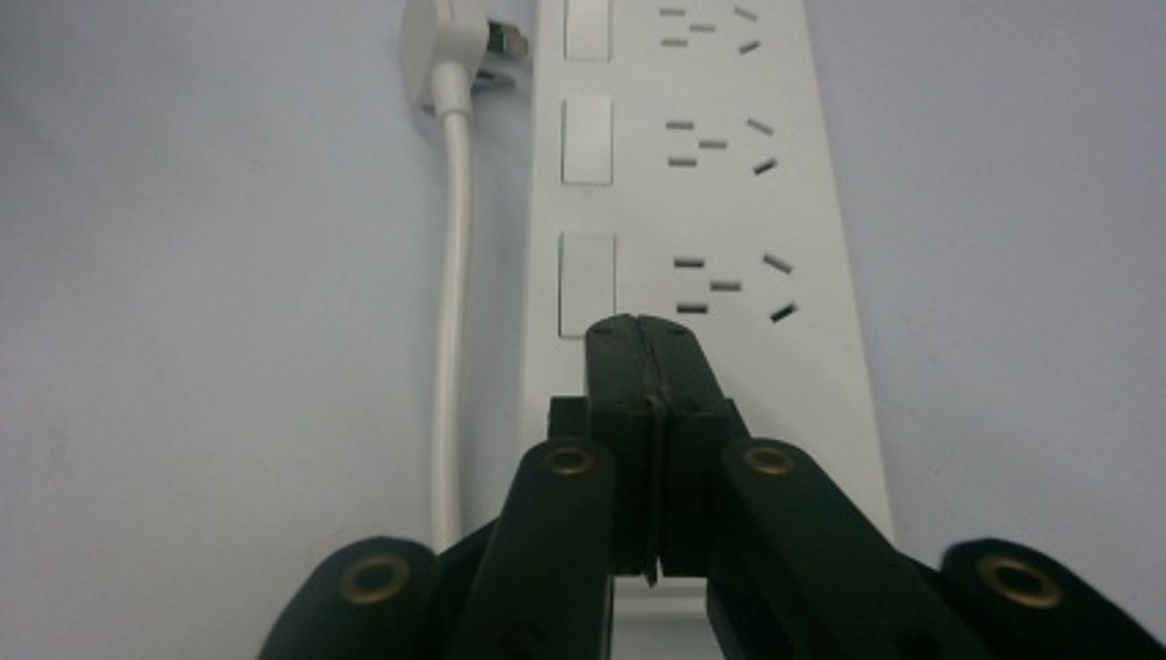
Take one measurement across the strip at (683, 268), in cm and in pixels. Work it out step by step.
Real size ≈ 8.4 cm
Edge pixels: (526, 268), (848, 268)
Size in the image = 848 − 526 = 322 px
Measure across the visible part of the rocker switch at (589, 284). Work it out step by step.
Real size ≈ 1.4 cm
Edge pixels: (559, 284), (614, 284)
Size in the image = 614 − 559 = 55 px
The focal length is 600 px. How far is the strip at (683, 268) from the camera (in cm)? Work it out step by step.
Distance = focal length × real size ÷ size in the image = 600 × 8.4 ÷ 322 = 15.7 cm
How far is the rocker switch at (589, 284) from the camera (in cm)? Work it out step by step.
Distance = focal length × real size ÷ size in the image = 600 × 1.4 ÷ 55 = 15.3 cm
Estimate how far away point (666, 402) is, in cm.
7.4
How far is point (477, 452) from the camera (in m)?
0.161
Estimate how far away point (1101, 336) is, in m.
0.180
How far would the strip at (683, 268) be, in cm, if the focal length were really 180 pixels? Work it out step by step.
Distance = focal length × real size ÷ size in the image = 180 × 8.4 ÷ 322 = 4.7 cm
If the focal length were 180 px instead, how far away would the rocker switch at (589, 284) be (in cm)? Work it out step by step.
Distance = focal length × real size ÷ size in the image = 180 × 1.4 ÷ 55 = 4.6 cm
